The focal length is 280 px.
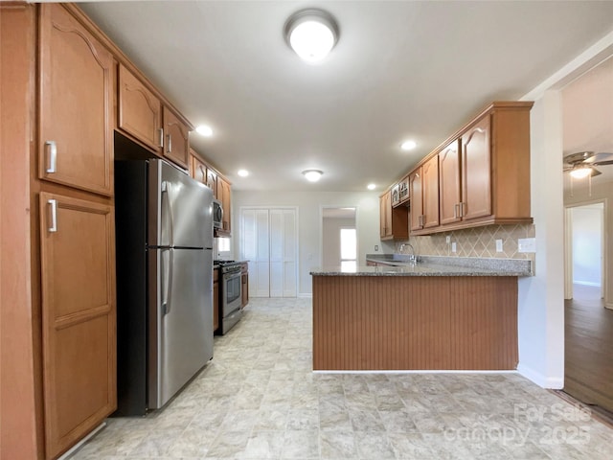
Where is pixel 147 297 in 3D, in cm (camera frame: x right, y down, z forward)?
(-101, 43, 177)

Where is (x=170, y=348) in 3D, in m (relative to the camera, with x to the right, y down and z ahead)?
(-0.93, 0.80, 1.88)

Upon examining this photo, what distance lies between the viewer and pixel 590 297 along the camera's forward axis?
588 cm

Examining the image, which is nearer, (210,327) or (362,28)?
(362,28)

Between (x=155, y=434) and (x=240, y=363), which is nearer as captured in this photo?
(x=155, y=434)

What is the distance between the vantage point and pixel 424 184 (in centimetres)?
341

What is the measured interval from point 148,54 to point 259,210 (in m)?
4.37

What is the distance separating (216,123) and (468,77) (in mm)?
2128

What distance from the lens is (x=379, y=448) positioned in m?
1.49

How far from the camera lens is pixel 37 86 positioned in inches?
47.8

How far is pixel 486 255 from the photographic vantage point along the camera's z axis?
2.72 meters

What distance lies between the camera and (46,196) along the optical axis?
1.24 m

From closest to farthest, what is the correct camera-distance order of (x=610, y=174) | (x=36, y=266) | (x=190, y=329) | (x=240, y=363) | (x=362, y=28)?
(x=36, y=266), (x=362, y=28), (x=190, y=329), (x=240, y=363), (x=610, y=174)

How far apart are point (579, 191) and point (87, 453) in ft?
25.3

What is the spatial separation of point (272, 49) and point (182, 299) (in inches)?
70.0

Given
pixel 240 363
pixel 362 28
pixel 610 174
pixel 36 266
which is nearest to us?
pixel 36 266

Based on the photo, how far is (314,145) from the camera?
10.7 feet

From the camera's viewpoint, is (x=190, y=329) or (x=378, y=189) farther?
(x=378, y=189)

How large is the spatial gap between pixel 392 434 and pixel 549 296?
1.57 meters

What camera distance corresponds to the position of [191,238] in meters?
2.17

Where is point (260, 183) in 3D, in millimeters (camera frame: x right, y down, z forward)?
(-885, -885, 5277)

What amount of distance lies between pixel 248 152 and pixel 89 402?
9.24ft

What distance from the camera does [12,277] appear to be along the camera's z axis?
3.90ft
